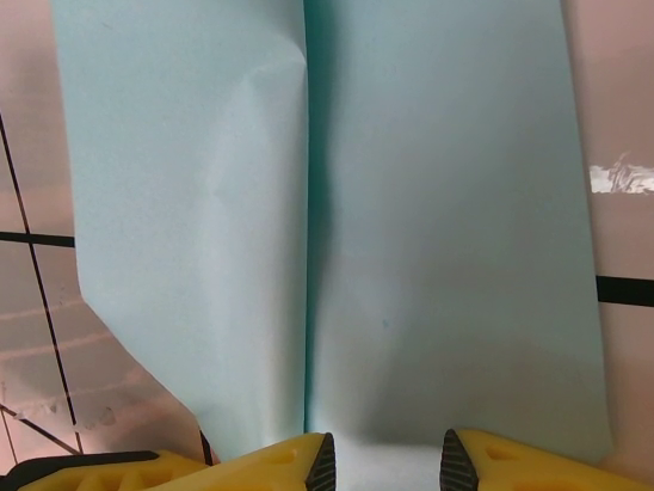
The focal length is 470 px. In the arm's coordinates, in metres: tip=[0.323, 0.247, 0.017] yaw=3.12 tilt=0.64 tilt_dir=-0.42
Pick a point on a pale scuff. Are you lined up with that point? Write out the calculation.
Pale scuff: pixel (624, 178)
Spot straight below the gripper: (410, 440)
Offset right in the image ≈ 0.037 m
Offset up in the image ≈ 0.053 m
Image right, in the arm's axes = (cos(yaw), sin(yaw)) = (cos(3.12), sin(3.12)) = (-1.000, 0.022)
Image up, in the arm's axes = (-sin(yaw), cos(yaw)) = (-0.022, -1.000)
Move = offset right × image right + offset up × image up = 0.037 × (-1.000, 0.022) + 0.053 × (-0.022, -1.000) = (-0.038, -0.052) m
Target = tip + move = (0.323, 0.247) + (-0.038, -0.052) = (0.285, 0.195) m
Distance to move = √((-0.038)² + (-0.052)²) = 0.064 m
Lined up (within 0.02 m)? 0.064 ≥ 0.02, so no
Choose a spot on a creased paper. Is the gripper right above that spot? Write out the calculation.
Creased paper: pixel (442, 229)
Spot straight below the gripper: (410, 440)
Offset right in the image ≈ 0.008 m
Offset up in the image ≈ 0.044 m
Image right, in the arm's axes = (cos(yaw), sin(yaw)) = (cos(3.12), sin(3.12)) = (-1.000, 0.022)
Image up, in the arm's axes = (-sin(yaw), cos(yaw)) = (-0.022, -1.000)
Move = offset right × image right + offset up × image up = 0.008 × (-1.000, 0.022) + 0.044 × (-0.022, -1.000) = (-0.009, -0.044) m
Target = tip + move = (0.323, 0.247) + (-0.009, -0.044) = (0.314, 0.203) m
Distance to move = √((-0.009)² + (-0.044)²) = 0.045 m
Lined up (within 0.02 m)? 0.045 ≥ 0.02, so no
